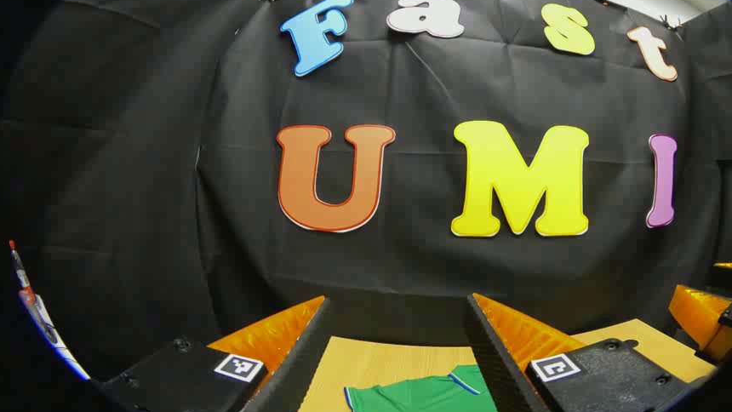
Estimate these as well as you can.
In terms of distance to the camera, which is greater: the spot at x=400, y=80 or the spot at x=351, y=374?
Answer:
the spot at x=400, y=80
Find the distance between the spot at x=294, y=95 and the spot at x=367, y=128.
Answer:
237 millimeters
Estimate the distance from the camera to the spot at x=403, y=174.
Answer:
590 millimeters
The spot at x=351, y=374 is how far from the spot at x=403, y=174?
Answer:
510 millimeters
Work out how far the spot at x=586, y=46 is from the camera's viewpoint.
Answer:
466 millimeters
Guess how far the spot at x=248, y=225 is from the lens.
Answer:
644 millimeters
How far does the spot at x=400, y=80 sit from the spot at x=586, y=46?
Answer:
600 millimeters
